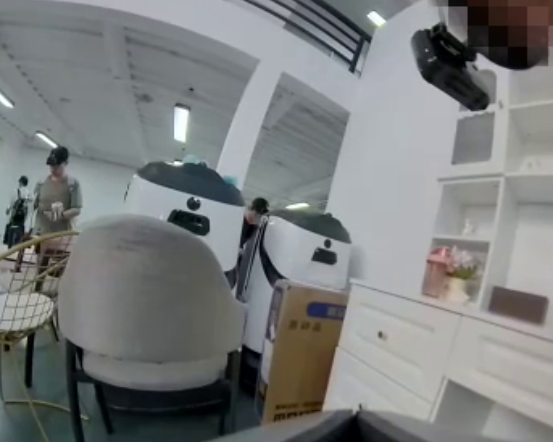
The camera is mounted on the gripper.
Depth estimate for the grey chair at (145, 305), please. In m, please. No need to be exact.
approx. 0.4 metres

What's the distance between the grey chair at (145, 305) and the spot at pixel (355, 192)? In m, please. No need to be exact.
approx. 1.7 metres

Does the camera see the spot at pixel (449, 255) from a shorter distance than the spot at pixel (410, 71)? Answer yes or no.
yes

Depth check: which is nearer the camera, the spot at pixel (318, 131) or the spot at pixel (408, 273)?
the spot at pixel (408, 273)

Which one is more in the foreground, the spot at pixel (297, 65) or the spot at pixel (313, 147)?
the spot at pixel (297, 65)

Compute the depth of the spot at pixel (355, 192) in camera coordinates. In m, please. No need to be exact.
approx. 1.9 metres

